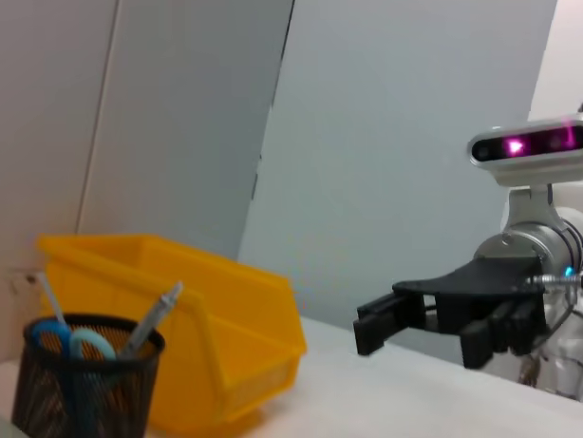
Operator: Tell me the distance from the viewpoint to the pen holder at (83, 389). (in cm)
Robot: I'd estimate 31.9 cm.
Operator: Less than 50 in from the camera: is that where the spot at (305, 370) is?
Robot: Yes
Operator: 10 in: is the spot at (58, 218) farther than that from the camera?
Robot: Yes
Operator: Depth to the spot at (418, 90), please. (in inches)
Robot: It's roughly 35.7 in from the lens.
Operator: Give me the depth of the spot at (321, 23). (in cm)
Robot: Roughly 90.2 cm from the viewpoint.
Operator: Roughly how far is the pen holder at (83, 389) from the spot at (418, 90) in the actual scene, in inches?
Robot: 28.6 in or so.
